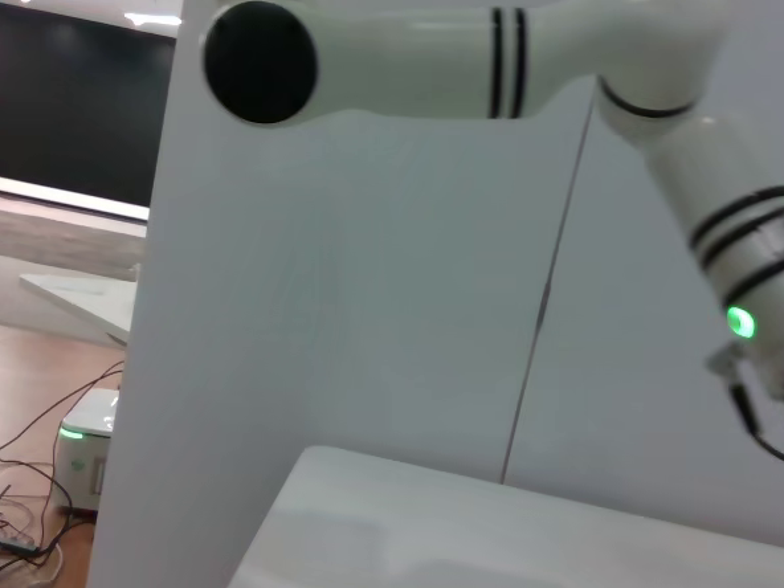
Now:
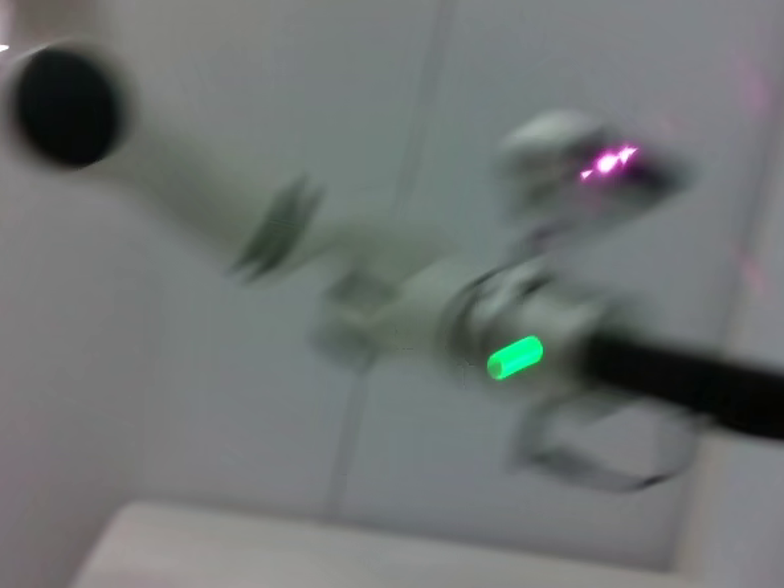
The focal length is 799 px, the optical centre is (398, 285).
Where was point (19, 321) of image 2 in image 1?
[210, 270]
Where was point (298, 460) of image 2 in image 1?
[466, 419]
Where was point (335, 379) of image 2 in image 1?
[506, 341]
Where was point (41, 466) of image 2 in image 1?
[227, 407]
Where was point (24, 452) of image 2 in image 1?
[212, 393]
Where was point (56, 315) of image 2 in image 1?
[243, 266]
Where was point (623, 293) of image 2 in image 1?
out of view
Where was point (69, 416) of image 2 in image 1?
[253, 362]
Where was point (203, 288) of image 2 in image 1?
[378, 244]
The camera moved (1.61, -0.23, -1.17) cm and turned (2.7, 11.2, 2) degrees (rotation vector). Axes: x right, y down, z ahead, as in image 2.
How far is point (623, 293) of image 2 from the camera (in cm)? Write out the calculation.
Match in image 1: out of view, so can't triangulate
Depth by eye: about 83.9 cm
